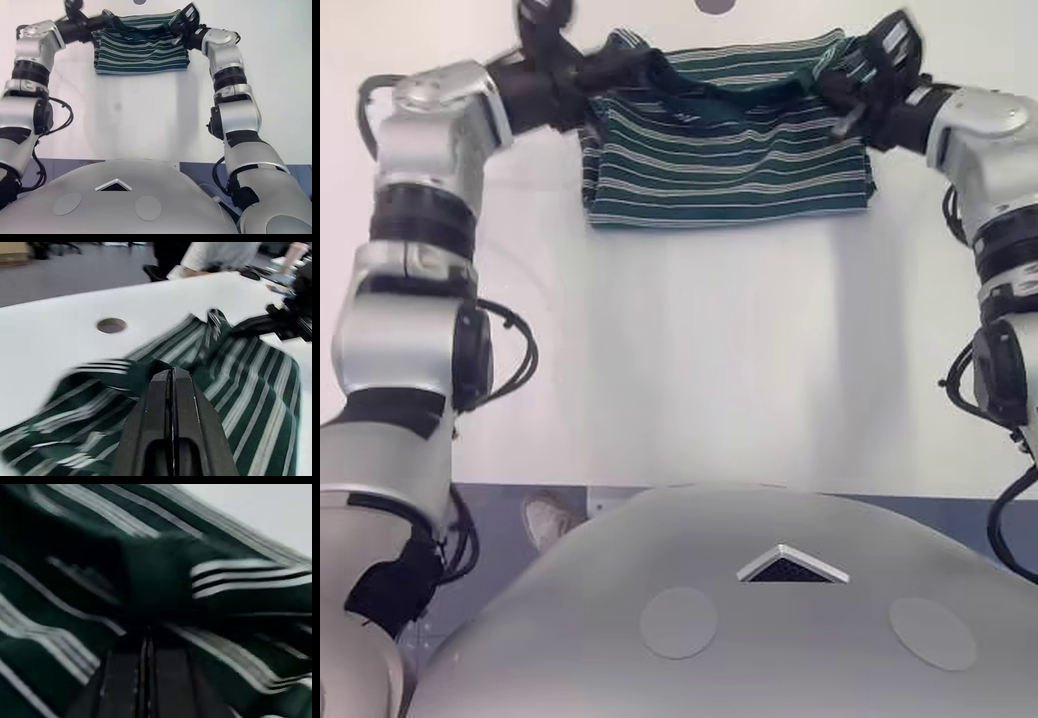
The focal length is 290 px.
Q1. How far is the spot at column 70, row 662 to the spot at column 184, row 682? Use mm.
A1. 45 millimetres

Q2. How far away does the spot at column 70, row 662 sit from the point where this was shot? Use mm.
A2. 94 millimetres

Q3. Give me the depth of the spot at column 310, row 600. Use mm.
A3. 87 millimetres

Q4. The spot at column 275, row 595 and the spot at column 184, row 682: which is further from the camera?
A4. the spot at column 275, row 595

